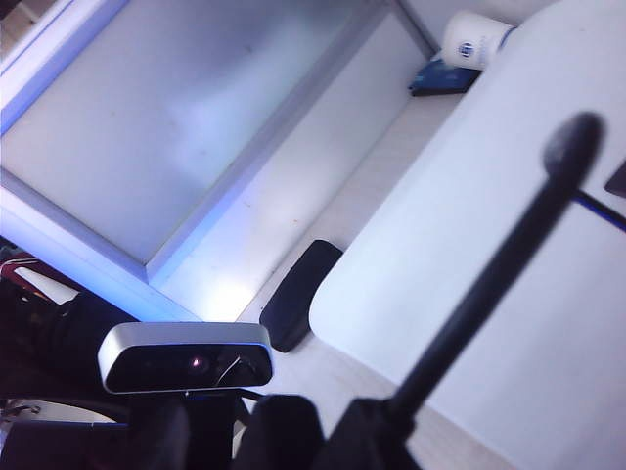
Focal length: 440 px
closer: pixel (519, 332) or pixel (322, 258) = pixel (519, 332)
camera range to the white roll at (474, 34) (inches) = 23.0
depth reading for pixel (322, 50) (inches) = 27.6
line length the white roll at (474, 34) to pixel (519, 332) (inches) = 17.3
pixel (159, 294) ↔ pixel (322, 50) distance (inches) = 17.5
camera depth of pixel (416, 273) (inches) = 15.8
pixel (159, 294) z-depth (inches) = 25.1
